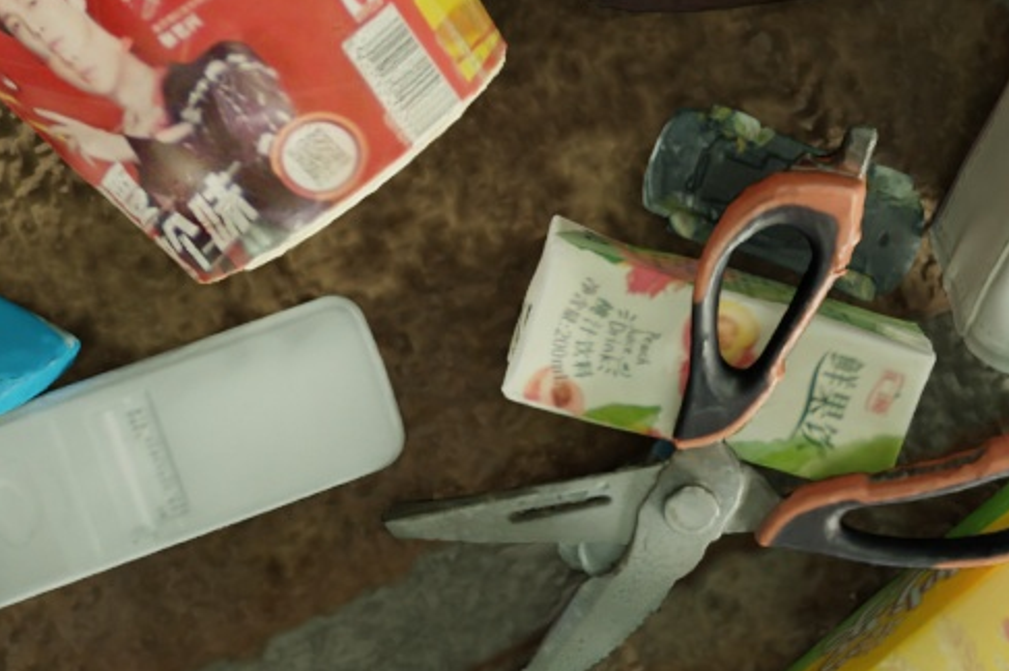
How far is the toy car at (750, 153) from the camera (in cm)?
59.3
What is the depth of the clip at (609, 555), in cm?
59.8
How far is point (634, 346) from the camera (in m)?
0.561
